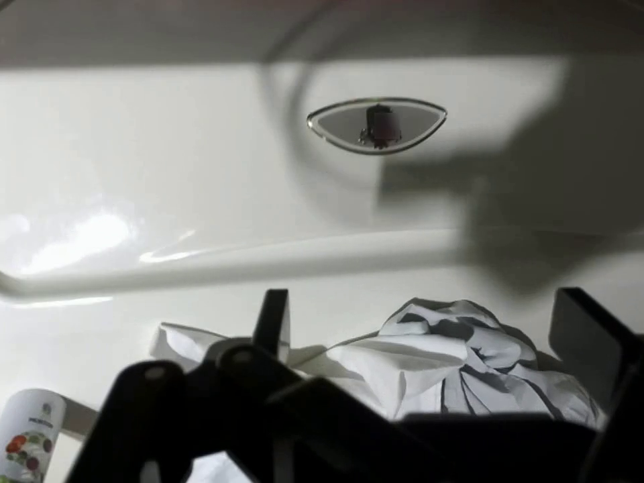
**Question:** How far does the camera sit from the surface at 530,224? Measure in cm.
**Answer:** ~36.3 centimeters

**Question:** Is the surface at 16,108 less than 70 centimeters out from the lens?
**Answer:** yes

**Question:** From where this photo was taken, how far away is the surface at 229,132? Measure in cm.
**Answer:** ~32.2 centimeters

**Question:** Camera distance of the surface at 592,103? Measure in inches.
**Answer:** ~13.6 inches

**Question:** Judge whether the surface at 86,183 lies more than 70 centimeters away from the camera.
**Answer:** no

